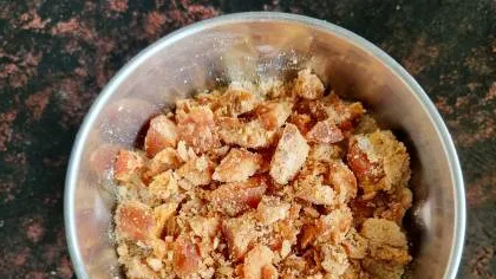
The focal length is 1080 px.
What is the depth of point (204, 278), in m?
0.309
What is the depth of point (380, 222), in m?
0.313
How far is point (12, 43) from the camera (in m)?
0.352
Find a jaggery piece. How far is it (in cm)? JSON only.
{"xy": [378, 161], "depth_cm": 31.8}
